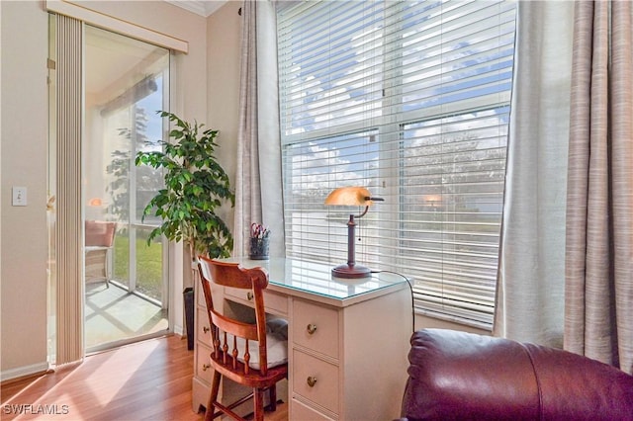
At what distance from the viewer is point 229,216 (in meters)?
2.86

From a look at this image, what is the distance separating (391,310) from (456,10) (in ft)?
4.46

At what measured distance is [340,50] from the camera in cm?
205

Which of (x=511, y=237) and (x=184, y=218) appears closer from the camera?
(x=511, y=237)

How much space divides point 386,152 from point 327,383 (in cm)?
114

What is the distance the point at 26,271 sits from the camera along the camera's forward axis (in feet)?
7.31

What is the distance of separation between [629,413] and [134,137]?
3103 mm

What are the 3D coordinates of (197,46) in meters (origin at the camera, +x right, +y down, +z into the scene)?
(-1.03, -1.41, 3.02)

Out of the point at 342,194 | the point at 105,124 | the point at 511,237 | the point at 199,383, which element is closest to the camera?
the point at 511,237

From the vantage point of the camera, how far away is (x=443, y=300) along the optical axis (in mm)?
1607

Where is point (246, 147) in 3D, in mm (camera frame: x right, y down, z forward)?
(-474, -427, 2387)

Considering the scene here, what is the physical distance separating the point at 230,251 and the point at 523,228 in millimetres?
2072

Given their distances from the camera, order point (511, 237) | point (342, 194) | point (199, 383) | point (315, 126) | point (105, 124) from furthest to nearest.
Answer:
point (105, 124) > point (315, 126) > point (199, 383) > point (342, 194) > point (511, 237)

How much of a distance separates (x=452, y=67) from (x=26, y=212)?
2615 millimetres

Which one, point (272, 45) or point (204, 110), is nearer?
point (272, 45)

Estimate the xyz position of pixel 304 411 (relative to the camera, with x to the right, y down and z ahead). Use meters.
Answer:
(-0.05, 0.76, 1.33)

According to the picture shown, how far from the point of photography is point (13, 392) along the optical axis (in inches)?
79.7

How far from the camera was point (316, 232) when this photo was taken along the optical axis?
2197mm

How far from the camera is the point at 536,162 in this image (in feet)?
4.09

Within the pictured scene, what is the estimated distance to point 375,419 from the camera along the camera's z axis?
52.7 inches

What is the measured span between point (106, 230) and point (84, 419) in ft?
4.34

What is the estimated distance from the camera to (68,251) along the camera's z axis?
2.39 meters

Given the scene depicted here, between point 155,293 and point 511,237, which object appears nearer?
point 511,237
